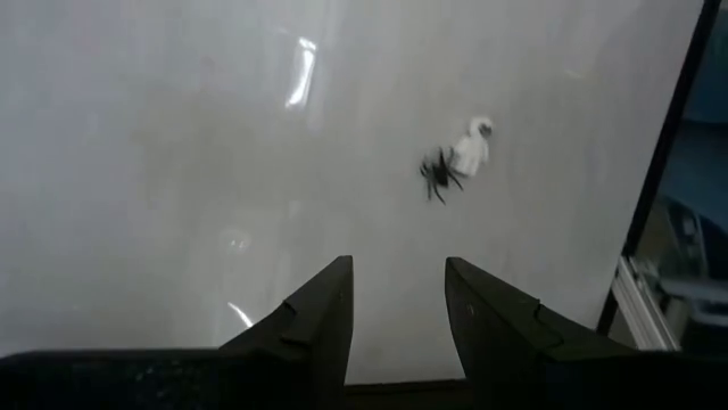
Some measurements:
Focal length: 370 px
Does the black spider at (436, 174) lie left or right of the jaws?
right
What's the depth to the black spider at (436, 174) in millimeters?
226
